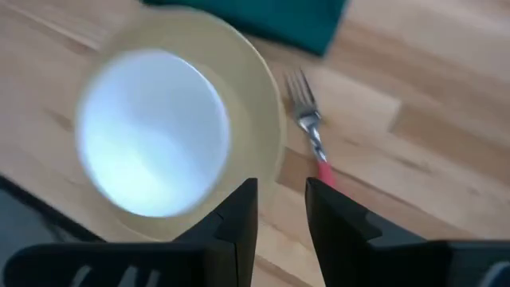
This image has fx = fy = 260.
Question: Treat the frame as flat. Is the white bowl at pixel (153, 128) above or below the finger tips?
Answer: In the frame, the white bowl at pixel (153, 128) is above the finger tips.

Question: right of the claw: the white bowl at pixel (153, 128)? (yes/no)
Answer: no

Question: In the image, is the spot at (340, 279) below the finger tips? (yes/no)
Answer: Yes.

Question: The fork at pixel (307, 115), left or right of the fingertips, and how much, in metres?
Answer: 0.040 metres right, more or less.

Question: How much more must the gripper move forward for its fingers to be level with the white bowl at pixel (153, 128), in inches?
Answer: 8.1 inches ahead.

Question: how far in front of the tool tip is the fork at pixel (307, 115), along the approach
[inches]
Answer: Around 7.1 inches to go.

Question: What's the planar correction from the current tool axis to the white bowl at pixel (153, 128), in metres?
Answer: Shift 0.141 metres left and 0.037 metres down.

